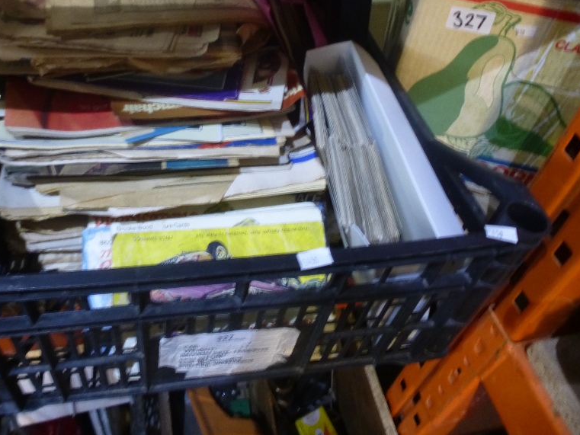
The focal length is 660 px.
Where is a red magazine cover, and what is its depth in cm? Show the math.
Location: (59, 112)
Endpoints: (5, 104), (135, 124)
Size in pixels = √((135 − 5)² + (124 − 104)²) = 132 px
Physical size ≈ 9.6 cm
Depth = focal length × physical size / size in pixels = 660 × 9.6 / 132 = 48.0 cm
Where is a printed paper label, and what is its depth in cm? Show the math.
Location: (227, 352)
Endpoints: (158, 359), (294, 344)
Size in pixels = √((294 − 158)² + (359 − 344)²) = 137 px
Physical size ≈ 9.4 cm
Depth = focal length × physical size / size in pixels = 660 × 9.4 / 137 = 45.3 cm
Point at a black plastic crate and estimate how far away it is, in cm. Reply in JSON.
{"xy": [123, 343], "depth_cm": 42.6}
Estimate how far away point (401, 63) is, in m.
0.525
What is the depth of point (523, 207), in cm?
40.3
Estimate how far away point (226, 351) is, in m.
0.455
